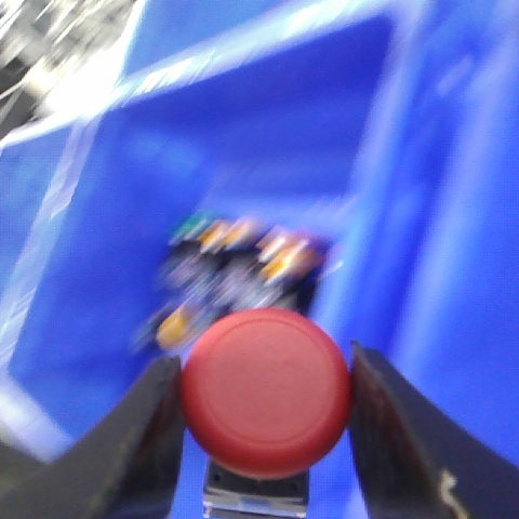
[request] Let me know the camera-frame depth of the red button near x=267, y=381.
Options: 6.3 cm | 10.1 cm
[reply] 10.1 cm
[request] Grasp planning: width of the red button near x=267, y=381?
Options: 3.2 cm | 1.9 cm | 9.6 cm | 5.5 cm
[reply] 3.2 cm
